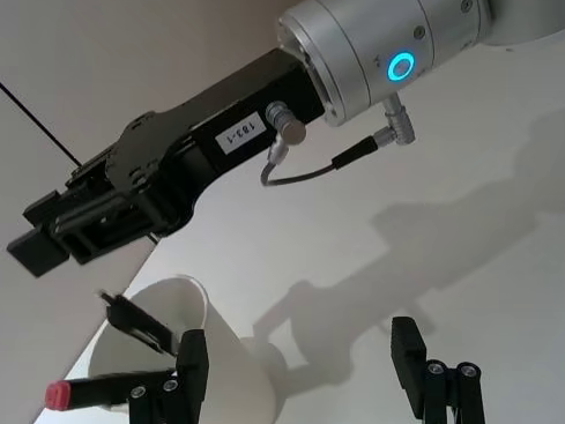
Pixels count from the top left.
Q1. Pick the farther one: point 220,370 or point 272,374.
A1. point 272,374

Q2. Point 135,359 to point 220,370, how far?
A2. approximately 0.069 meters

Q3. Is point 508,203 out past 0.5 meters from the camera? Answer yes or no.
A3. no

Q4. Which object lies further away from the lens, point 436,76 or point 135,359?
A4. point 436,76

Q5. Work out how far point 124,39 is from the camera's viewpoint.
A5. approximately 0.509 meters

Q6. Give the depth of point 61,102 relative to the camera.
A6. approximately 0.458 meters

